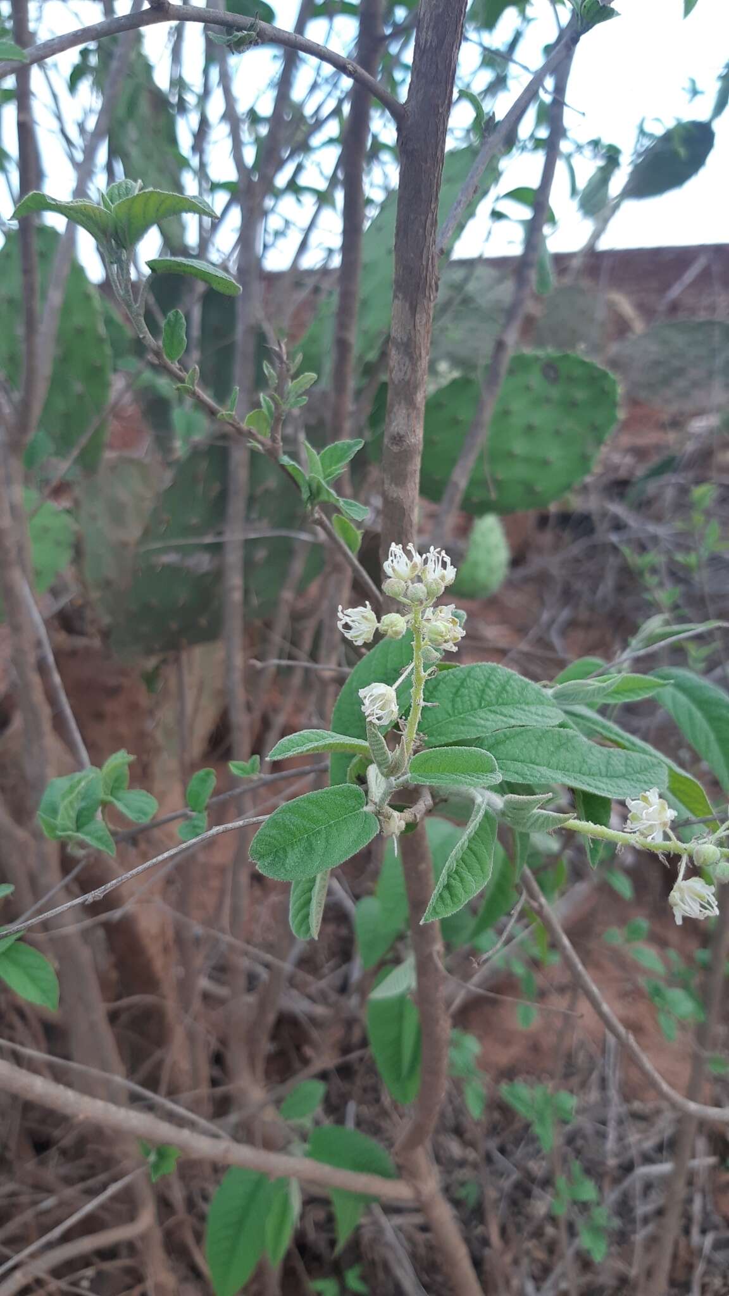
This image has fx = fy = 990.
Prompt: Looking at this photo, what's the depth of the white flower cluster at pixel (x=393, y=625)? Use cm.
Response: 33.9 cm

Prompt: Determine the additional camera distance of the spot at pixel (x=75, y=377) over the green stem at pixel (x=415, y=683). Use cm.
Response: 65.0 cm

Prompt: What distance is the fuzzy green leaf at pixel (x=574, y=762) from the camera at? Use cm.
Response: 37.6 cm

Prompt: Tell me which of the thin twig at pixel (x=514, y=311) and the spot at pixel (x=562, y=415) is more distant from the lens.
Response: the spot at pixel (x=562, y=415)

Prompt: I'd like to know the distance between the thin twig at pixel (x=514, y=311) and the white flower cluster at pixel (x=393, y=625). Use cm.
Response: 47.3 cm

